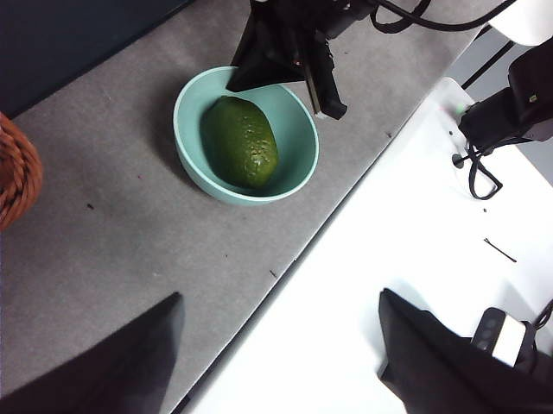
the avocado at <240, 141> lateral side relative to the gripper = left
viewer distance to the avocado at <240, 141> = 12.5 in
Image-frame vertical shift to point the gripper at the avocado at <240, 141> = up
